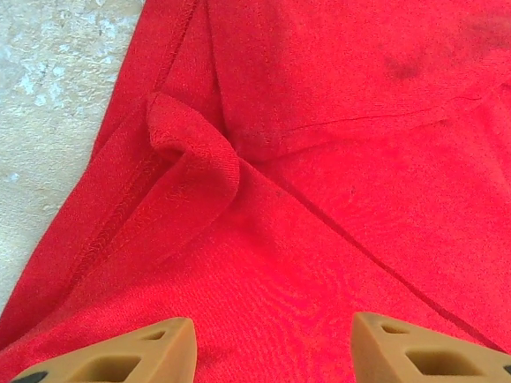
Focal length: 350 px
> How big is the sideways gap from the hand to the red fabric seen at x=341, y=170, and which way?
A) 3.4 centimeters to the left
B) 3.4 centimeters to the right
B
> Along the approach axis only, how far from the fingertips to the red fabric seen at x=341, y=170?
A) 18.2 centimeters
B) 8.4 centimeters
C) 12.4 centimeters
B
